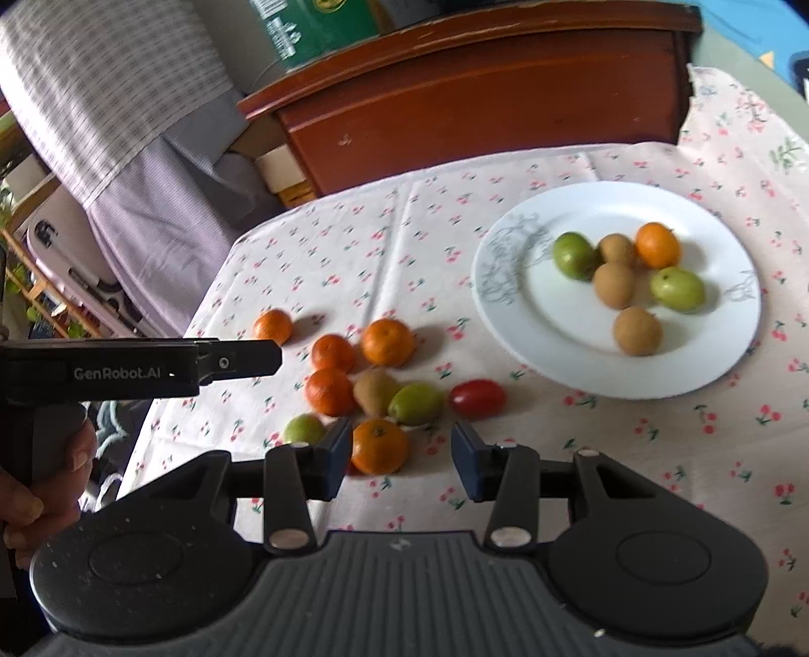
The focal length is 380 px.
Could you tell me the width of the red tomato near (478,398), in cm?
roughly 3.1cm
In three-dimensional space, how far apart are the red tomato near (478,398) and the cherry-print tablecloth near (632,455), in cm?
roughly 8.7cm
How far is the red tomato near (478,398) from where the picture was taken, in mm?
roughly 193mm
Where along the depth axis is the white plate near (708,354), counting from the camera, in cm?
roughly 15.4cm
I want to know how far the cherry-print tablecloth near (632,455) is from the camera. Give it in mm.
roughly 153mm
